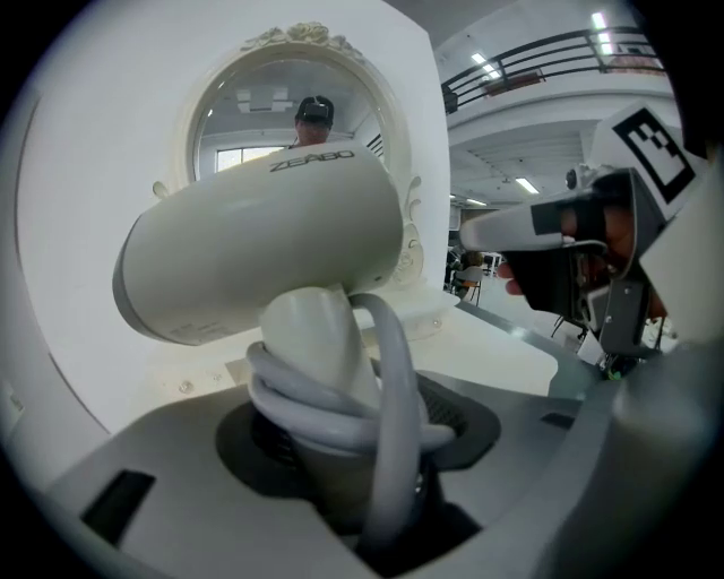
**Question:** By what amount is the surface at (x=421, y=270) deeper than the surface at (x=286, y=186), in centimetres?
**Answer:** 43.4

**Question:** As seen in the photo, which lies farther from the camera: the surface at (x=234, y=316) or the surface at (x=490, y=378)?
**Answer:** surface at (x=490, y=378)

**Question:** Estimate how far from the lens the surface at (x=259, y=240) is. In centimetres, please.
**Answer:** 6.7

**Question:** What's the camera depth reading for the surface at (x=252, y=242), in centimetres?
**Answer:** 6.6

**Question:** Give me the range from the camera to the surface at (x=233, y=225). In centimetres, please.
**Answer:** 6.3

**Question:** Measure the surface at (x=234, y=316) to the surface at (x=286, y=186), straight line. In centimetres, please.
**Answer:** 7.5

